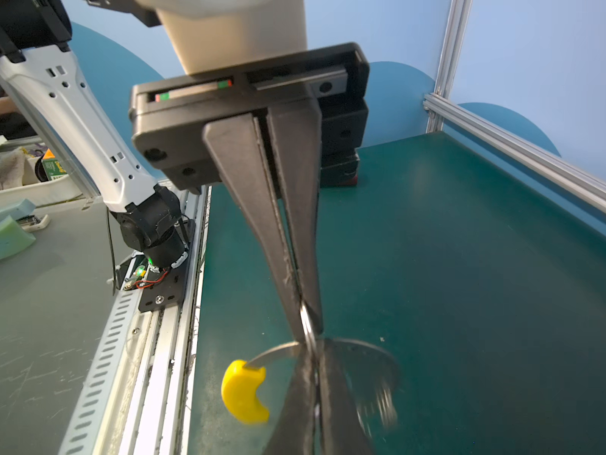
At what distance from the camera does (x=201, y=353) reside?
1.238 ft

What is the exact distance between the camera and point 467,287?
39.6cm

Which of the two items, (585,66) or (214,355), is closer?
(214,355)

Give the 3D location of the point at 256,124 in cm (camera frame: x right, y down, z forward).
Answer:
(-1.7, -3.6, 9.2)

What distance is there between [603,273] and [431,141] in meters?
0.456

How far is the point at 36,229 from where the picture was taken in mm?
605

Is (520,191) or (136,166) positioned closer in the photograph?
(136,166)

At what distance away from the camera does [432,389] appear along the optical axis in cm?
31.4

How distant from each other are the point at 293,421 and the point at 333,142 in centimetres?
10.7

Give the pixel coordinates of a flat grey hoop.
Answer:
(363, 349)

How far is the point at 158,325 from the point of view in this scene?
0.420 m

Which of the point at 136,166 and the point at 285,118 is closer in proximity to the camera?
the point at 285,118

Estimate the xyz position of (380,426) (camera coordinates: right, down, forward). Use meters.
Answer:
(0.087, 0.205, 0.298)

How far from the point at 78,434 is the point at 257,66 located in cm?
44.3

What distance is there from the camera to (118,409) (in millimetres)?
342

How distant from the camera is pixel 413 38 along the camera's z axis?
63.3cm

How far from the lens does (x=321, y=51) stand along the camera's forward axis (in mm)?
99

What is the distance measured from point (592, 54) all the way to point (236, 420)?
0.753m
